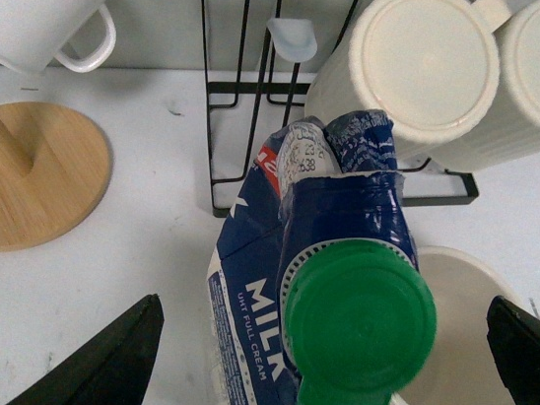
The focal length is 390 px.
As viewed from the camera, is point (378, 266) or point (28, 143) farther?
point (28, 143)

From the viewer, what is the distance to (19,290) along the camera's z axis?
0.261 m

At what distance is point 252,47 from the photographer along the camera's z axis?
0.329 m

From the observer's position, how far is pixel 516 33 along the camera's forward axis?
0.612 ft

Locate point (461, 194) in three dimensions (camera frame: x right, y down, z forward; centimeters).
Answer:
(16.9, -0.7, 34.0)

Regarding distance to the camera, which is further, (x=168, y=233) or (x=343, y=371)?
(x=168, y=233)

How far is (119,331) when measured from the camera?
0.081m

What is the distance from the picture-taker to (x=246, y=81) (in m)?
0.364

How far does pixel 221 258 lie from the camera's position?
170 millimetres

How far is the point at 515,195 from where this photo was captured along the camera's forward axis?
34.9cm

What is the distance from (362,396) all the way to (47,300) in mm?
252

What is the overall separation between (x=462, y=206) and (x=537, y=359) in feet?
0.931

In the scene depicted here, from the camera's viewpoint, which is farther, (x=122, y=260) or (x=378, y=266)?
(x=122, y=260)

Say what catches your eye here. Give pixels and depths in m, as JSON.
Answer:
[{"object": "upright milk", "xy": [311, 300], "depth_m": 0.069}]

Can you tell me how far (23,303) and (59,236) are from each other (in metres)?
0.050

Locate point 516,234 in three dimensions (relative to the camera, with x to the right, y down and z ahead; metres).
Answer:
(0.212, 0.027, 0.328)

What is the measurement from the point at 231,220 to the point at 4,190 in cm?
20.8

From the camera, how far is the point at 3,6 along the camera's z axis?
18.8cm
